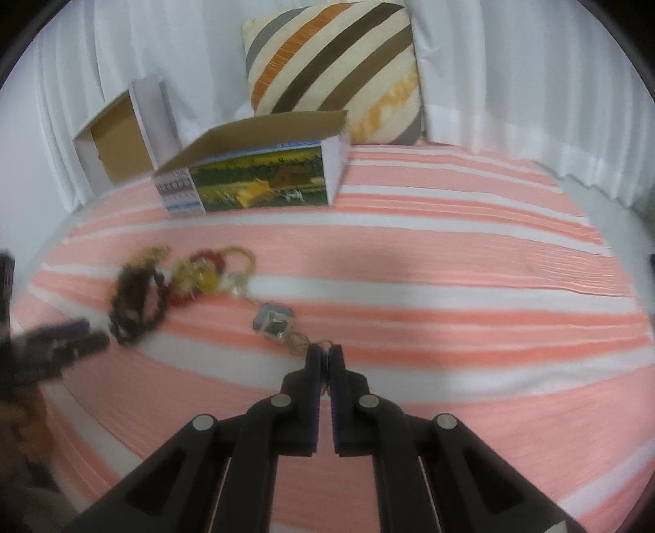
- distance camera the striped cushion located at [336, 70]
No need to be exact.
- 0.37 m from the camera.
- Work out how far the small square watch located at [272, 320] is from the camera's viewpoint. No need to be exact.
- 0.18 m, roughly.
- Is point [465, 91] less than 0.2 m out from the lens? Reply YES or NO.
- NO
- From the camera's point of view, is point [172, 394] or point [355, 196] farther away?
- Point [355, 196].
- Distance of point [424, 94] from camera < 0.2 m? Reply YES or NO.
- NO
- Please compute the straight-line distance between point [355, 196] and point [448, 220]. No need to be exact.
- About 0.12 m, straight-line.
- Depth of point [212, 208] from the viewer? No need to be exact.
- About 0.32 m from the camera.
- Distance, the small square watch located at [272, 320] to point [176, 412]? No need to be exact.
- They're about 0.10 m apart.
